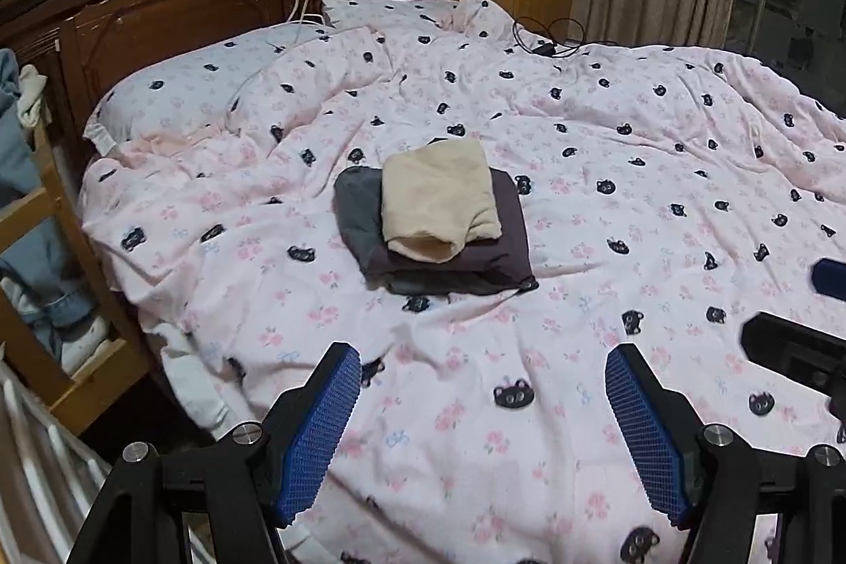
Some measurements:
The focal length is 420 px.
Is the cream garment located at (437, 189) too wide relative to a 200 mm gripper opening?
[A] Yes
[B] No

B

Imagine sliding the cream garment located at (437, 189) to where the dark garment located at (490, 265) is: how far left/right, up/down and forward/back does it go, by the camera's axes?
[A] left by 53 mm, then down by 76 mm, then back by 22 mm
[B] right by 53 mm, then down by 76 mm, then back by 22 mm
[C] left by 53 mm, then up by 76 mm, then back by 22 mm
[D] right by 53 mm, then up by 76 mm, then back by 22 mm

B

